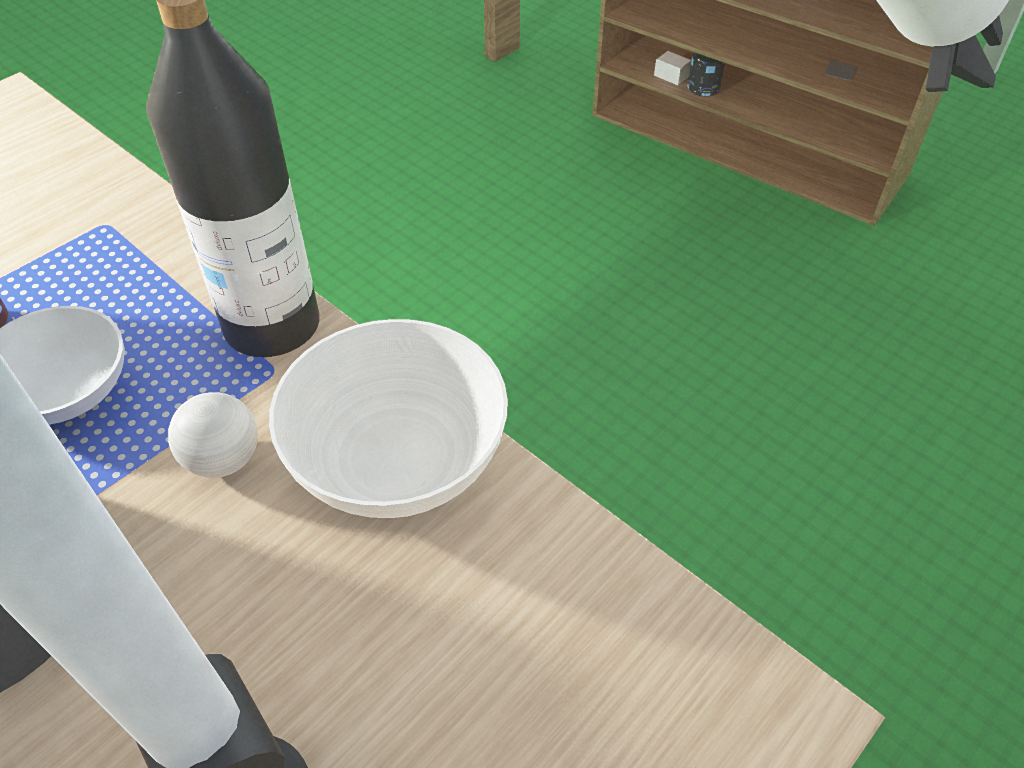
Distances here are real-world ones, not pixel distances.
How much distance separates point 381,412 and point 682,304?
1363mm

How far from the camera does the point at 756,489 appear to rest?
1.74 m

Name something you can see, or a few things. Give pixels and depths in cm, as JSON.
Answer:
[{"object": "bowl", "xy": [389, 417], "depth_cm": 78.2}]

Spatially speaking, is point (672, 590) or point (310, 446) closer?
point (672, 590)

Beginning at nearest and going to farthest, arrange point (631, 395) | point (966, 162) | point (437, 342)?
point (437, 342) → point (631, 395) → point (966, 162)

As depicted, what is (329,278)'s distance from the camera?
2.10 meters

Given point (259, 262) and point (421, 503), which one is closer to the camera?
point (421, 503)

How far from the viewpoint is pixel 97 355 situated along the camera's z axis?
2.692 ft

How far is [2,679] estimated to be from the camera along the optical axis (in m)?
0.63

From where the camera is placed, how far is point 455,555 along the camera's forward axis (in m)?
0.70

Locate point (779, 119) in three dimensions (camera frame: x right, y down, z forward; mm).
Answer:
(636, -629, 2234)

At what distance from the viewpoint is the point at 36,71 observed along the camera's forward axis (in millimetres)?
2629

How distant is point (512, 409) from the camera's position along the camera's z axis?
1.86 meters

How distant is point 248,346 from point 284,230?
12.6 centimetres

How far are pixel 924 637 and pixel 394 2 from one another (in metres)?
2.31

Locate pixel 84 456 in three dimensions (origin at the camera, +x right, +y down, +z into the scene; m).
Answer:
(-0.347, 0.059, 0.761)

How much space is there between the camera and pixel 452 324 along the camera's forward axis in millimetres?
2004

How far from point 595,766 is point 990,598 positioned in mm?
1252
